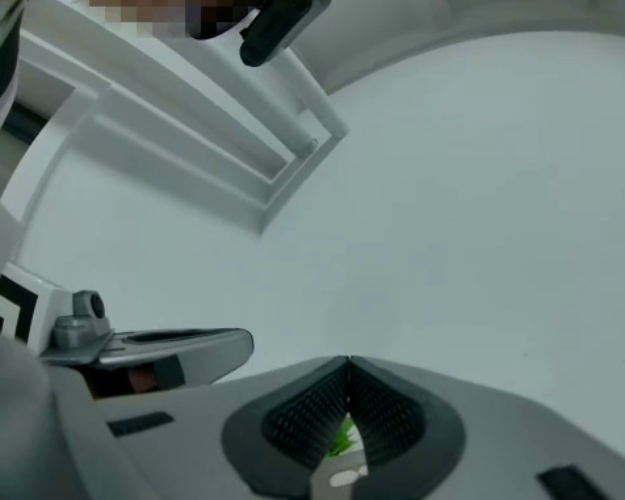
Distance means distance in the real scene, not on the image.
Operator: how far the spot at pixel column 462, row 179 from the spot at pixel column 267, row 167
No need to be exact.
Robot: Roughly 95cm
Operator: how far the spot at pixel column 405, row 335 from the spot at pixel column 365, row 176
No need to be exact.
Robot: Roughly 52cm
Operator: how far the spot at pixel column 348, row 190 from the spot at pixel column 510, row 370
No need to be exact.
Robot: Roughly 69cm
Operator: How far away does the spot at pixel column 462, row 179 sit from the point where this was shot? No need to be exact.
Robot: Roughly 42cm
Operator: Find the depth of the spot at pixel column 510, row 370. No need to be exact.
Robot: Roughly 23cm
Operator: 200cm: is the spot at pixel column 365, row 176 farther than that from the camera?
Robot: No
